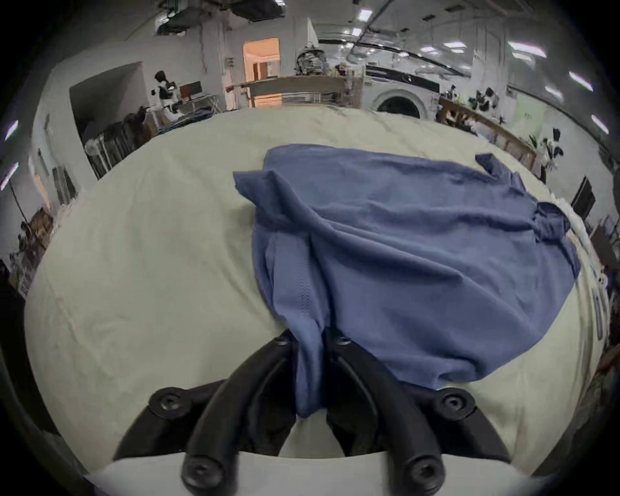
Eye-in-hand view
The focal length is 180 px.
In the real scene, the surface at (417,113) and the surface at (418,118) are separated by 35 millimetres, point to point.
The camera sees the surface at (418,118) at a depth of 999 millimetres.
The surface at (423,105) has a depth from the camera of 902 millimetres.
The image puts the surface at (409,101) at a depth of 917 millimetres.
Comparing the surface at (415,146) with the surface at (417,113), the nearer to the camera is the surface at (415,146).
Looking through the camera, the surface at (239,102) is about 4334 millimetres away.
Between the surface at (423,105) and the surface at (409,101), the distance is 107 millimetres.
